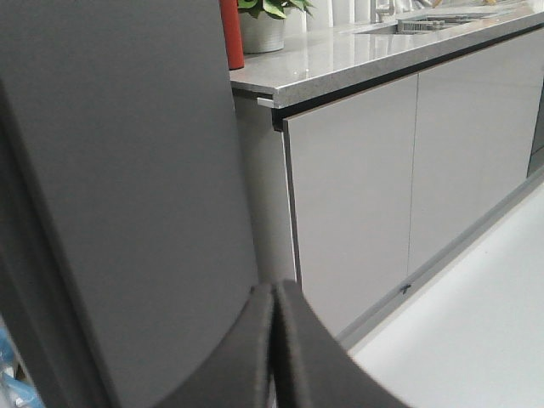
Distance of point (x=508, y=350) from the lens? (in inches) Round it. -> approximately 42in
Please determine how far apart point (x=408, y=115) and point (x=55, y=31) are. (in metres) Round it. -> approximately 0.92m
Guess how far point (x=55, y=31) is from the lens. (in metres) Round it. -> approximately 0.50m
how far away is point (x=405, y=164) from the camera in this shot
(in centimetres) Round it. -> approximately 123cm
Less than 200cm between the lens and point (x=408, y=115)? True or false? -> true
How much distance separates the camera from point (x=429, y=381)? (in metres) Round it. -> approximately 1.02m
